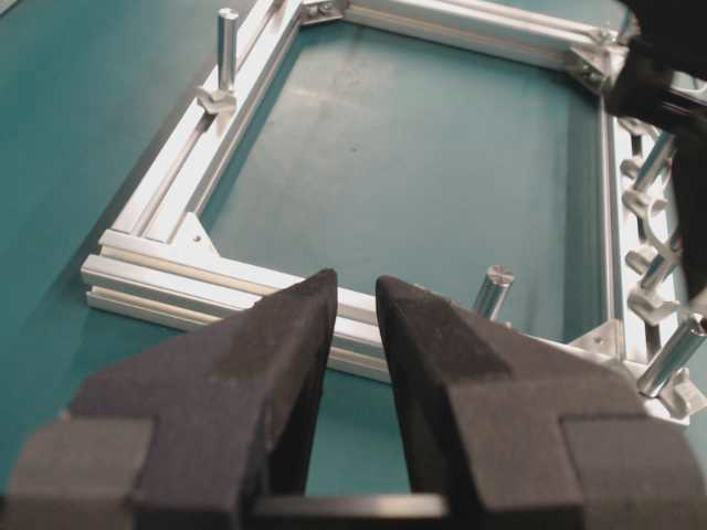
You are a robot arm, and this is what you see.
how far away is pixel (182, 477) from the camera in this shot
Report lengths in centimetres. 6.8 centimeters
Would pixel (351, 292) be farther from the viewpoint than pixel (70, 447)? yes
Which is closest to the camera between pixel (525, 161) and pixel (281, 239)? pixel (281, 239)
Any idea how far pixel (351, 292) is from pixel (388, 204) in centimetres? 10.1 centimeters
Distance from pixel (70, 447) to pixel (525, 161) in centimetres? 46.0 centimeters
